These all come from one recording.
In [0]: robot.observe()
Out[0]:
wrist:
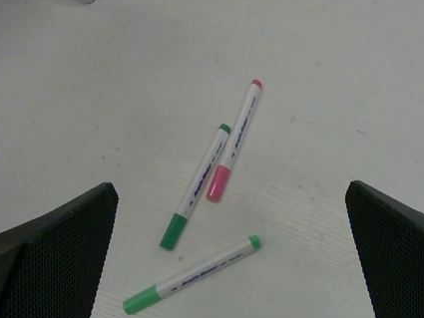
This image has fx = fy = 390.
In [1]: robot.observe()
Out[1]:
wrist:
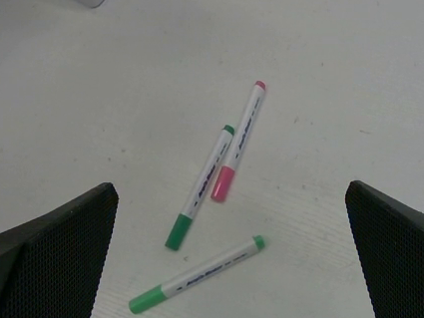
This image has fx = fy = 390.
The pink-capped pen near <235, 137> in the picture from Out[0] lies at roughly 35.7 centimetres from the camera.
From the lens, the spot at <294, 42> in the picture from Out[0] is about 38.8 centimetres away.
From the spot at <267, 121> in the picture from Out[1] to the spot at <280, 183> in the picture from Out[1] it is 6.3 centimetres.
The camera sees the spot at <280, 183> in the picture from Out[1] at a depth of 34.7 centimetres.
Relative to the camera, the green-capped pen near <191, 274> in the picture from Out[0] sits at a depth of 32.4 centimetres.
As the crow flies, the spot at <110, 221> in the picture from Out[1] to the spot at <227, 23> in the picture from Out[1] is 32.3 centimetres.
